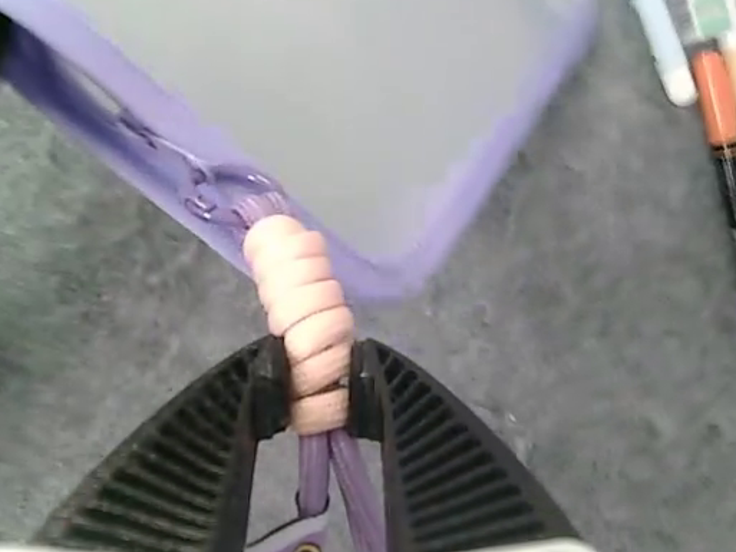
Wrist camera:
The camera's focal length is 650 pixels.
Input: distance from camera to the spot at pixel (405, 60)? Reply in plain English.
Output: Maybe 28 centimetres.
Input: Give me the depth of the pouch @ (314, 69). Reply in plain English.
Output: 27 centimetres or so.
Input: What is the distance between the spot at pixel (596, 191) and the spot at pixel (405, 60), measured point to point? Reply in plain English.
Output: ~10 centimetres
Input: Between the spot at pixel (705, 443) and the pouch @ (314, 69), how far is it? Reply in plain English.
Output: approx 24 centimetres
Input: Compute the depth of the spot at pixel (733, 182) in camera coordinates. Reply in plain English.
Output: The camera is 29 centimetres from the spot at pixel (733, 182).
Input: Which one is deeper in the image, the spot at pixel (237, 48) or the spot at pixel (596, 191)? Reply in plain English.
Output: The spot at pixel (596, 191) is the more distant one.
